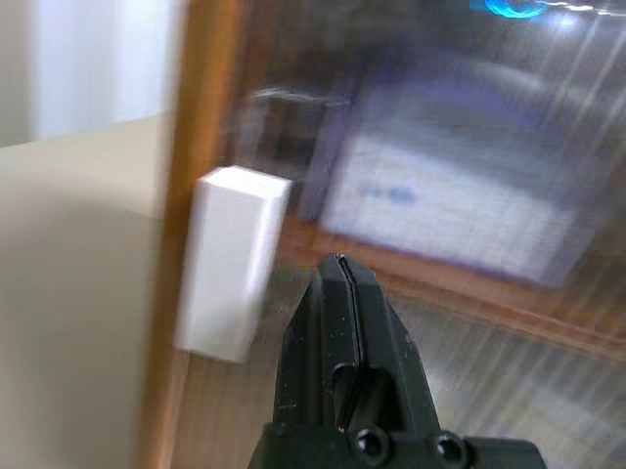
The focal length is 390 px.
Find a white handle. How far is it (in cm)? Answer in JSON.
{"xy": [230, 259], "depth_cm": 9.9}
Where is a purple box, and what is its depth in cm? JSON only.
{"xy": [459, 194], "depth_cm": 11.5}
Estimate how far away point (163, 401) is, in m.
0.125
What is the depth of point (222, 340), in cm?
10.7
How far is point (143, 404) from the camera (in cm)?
12.8
